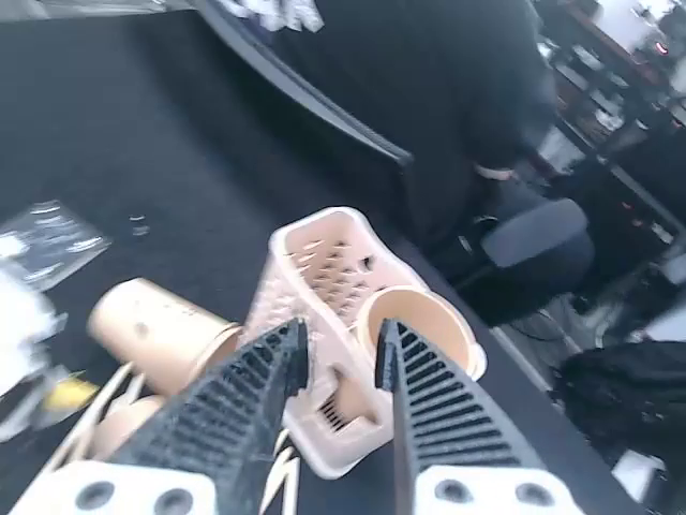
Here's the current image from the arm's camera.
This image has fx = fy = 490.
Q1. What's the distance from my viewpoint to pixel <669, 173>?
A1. 1372 millimetres

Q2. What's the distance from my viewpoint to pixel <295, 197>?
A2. 531 millimetres

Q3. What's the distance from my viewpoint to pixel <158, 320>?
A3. 350 millimetres

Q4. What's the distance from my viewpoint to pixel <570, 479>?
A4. 456 millimetres

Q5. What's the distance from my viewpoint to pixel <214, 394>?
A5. 99 millimetres

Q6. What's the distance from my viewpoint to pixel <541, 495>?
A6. 75 millimetres

